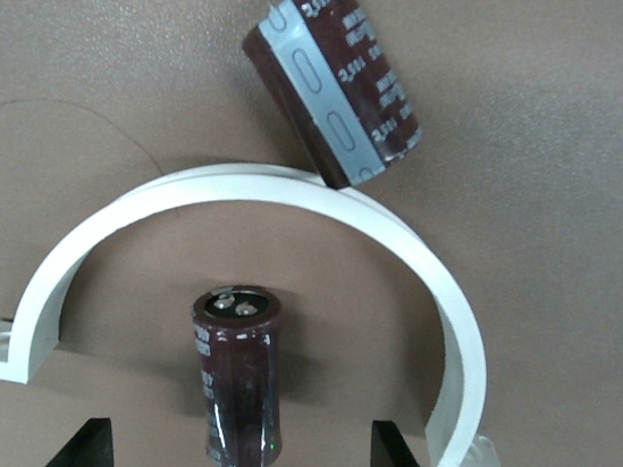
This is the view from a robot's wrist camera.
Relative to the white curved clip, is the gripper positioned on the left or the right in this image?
Right
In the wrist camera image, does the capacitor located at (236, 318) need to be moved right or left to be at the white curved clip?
Left
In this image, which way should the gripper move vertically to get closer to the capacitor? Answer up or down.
Up
